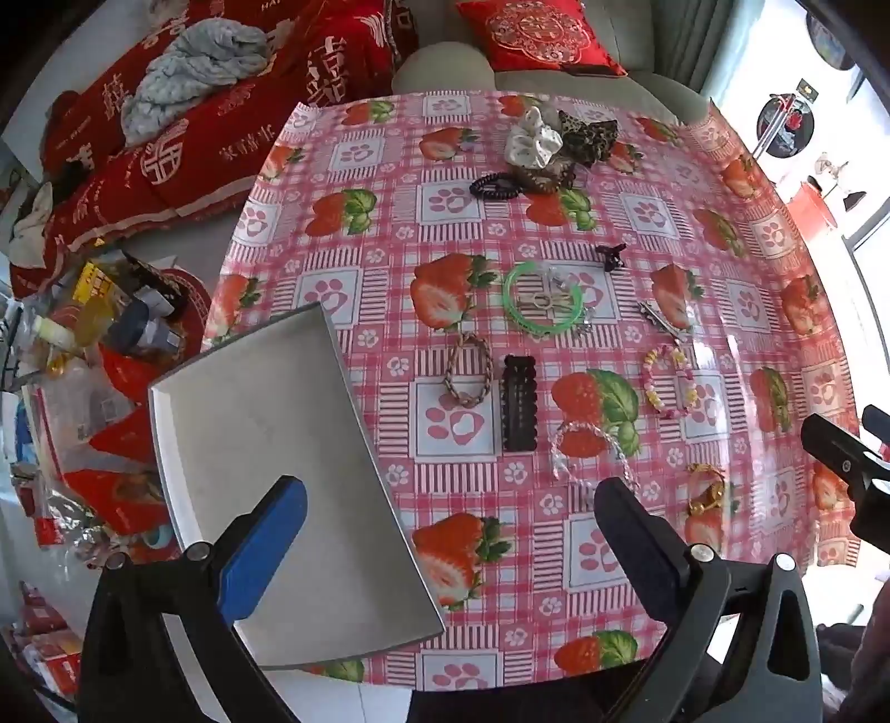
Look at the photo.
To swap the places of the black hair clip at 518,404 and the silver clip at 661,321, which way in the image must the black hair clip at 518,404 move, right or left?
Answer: right
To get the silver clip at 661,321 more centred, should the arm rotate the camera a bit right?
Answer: yes
